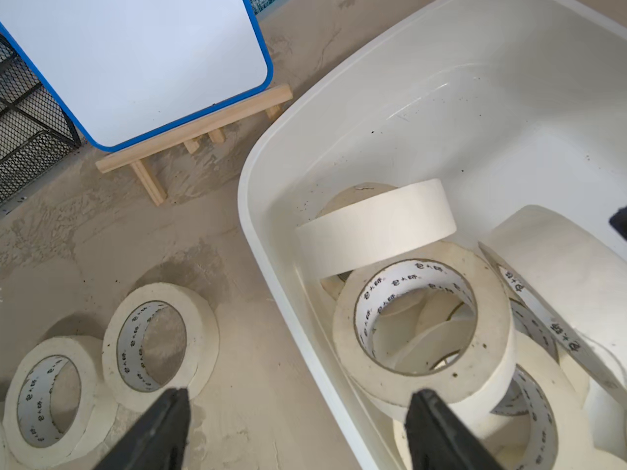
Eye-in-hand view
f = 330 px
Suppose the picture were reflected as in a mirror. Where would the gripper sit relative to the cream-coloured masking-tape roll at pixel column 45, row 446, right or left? Left.
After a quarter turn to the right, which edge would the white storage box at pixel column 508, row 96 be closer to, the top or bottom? Bottom.
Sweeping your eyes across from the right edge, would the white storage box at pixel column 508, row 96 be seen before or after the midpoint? Before.
